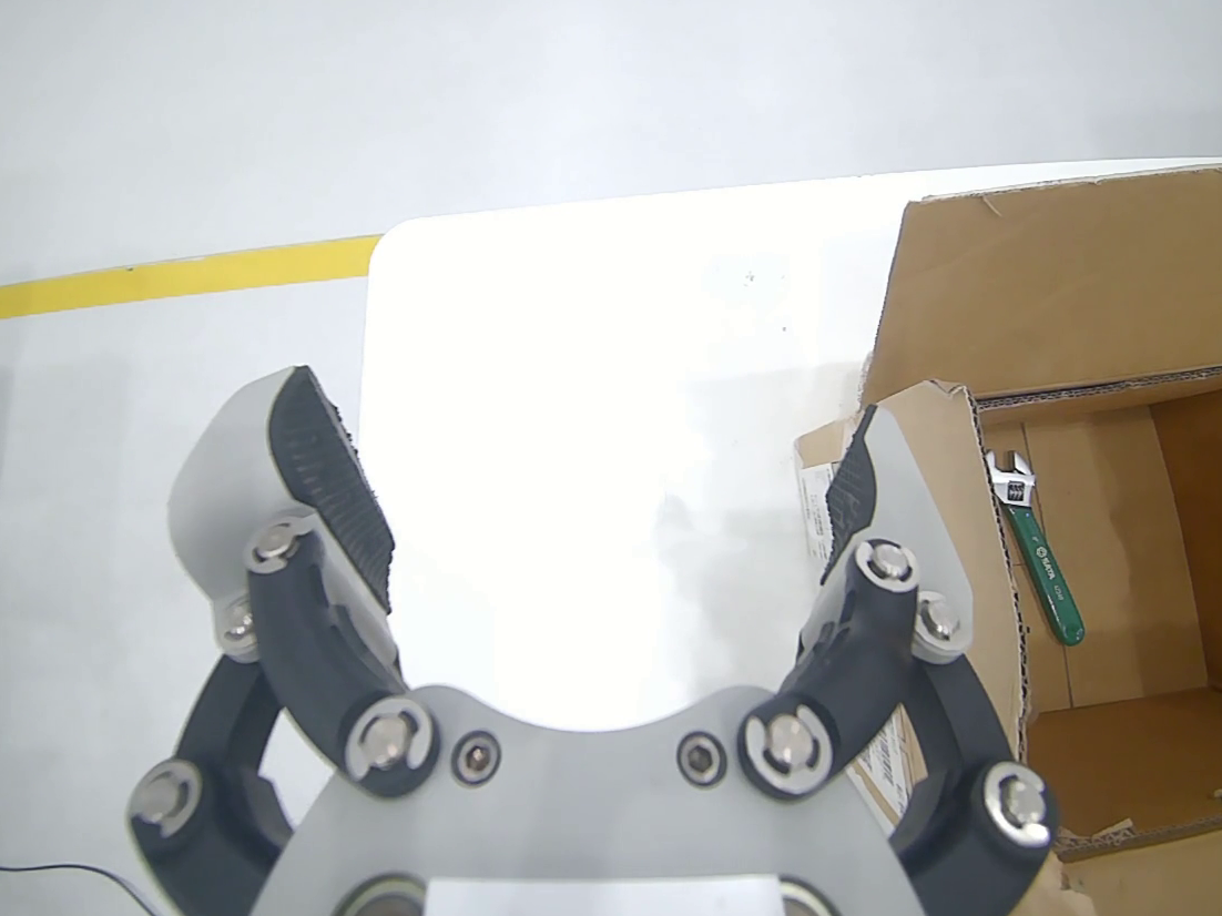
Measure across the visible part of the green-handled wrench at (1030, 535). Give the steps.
Real span ≈ 14.8 cm
Endpoints: (1004, 456), (1066, 646)
Apparent span = √((1066 - 1004)² + (646 - 456)²) = 200 px
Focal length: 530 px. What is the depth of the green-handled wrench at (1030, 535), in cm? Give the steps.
Depth = focal length · real span / apparent span = 530 · 14.8 / 200 = 39.2 cm
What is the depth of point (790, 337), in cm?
46.0
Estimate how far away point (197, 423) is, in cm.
123.4
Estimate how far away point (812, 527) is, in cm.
42.7
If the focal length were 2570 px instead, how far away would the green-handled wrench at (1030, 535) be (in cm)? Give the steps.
Depth = focal length · real span / apparent span = 2570 · 14.8 / 200 = 190.2 cm
